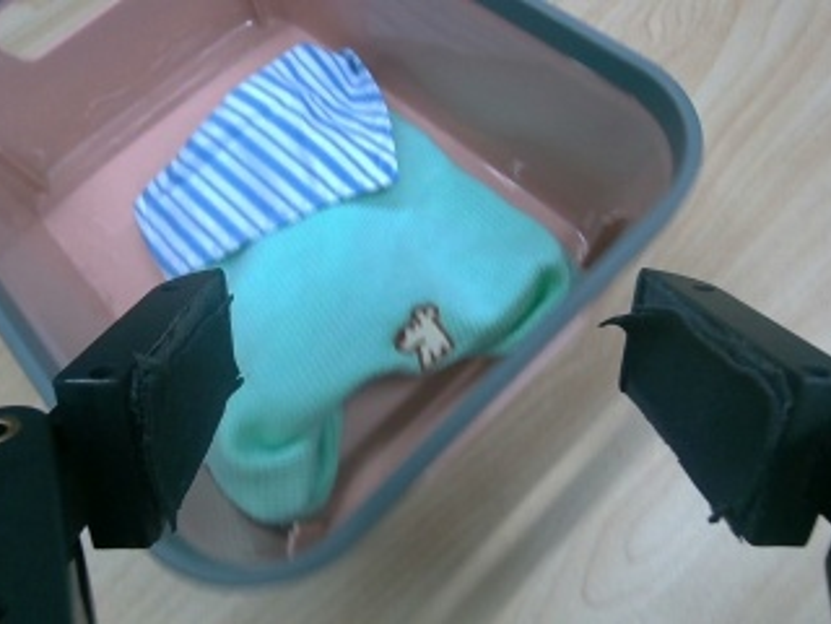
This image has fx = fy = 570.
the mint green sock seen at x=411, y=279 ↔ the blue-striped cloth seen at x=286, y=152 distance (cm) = 7.7
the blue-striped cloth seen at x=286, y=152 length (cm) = 11.9
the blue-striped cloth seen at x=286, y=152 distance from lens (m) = 0.234
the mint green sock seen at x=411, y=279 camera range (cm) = 21.3
